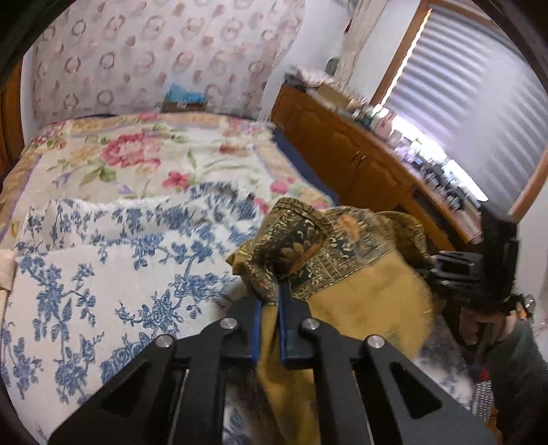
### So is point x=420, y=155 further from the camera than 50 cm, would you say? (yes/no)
yes

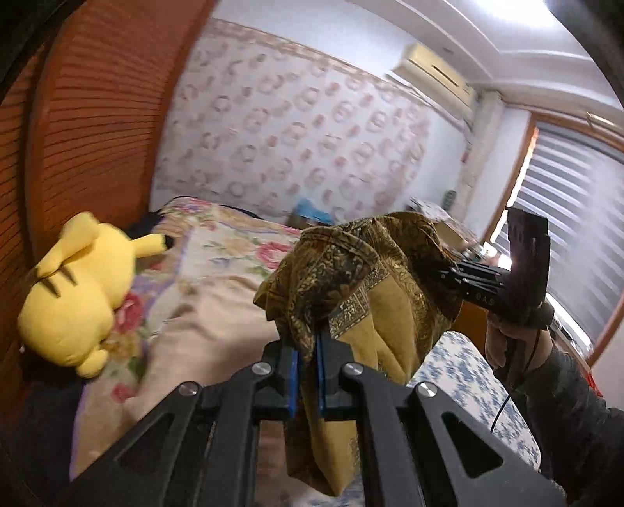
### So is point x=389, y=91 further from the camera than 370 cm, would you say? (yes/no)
no

